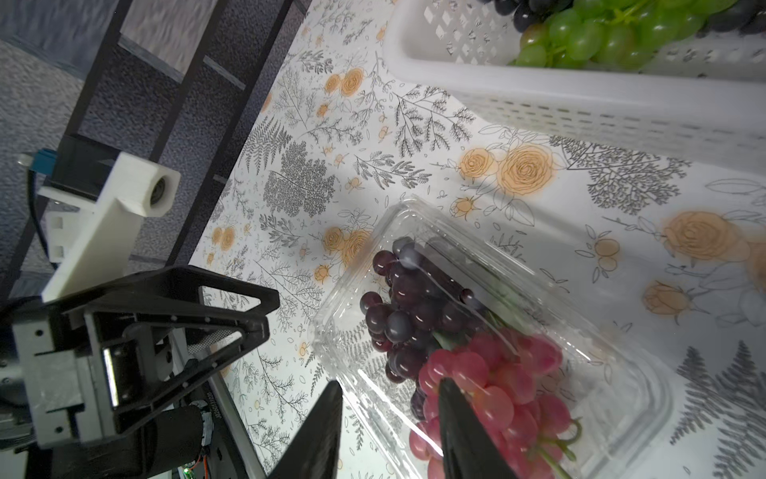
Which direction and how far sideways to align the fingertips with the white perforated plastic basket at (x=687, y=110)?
100 mm to the right.
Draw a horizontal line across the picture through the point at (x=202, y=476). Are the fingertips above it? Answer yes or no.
Yes.
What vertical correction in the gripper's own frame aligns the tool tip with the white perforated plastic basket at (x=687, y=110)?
84 mm up.
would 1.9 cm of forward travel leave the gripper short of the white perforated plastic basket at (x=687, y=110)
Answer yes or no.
Yes.
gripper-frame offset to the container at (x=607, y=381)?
133 mm to the right / 56 mm down / 48 mm forward.
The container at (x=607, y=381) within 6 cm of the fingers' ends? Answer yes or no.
No.
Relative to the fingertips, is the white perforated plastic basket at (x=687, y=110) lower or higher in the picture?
Higher.
